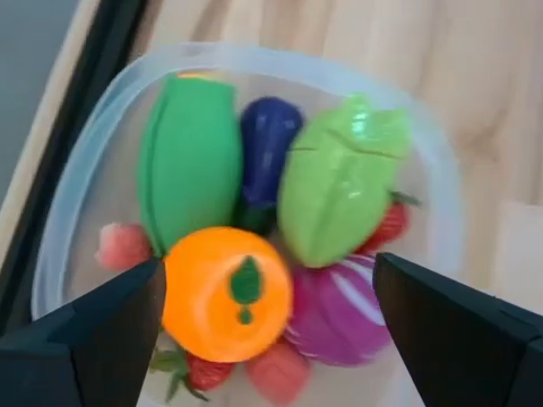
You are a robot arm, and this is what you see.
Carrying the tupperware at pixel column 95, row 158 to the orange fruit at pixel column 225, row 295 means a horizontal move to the right in the frame.
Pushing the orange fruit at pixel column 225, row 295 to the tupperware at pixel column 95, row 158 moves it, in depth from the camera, farther
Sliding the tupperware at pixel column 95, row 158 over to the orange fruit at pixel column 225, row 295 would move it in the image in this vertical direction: down.
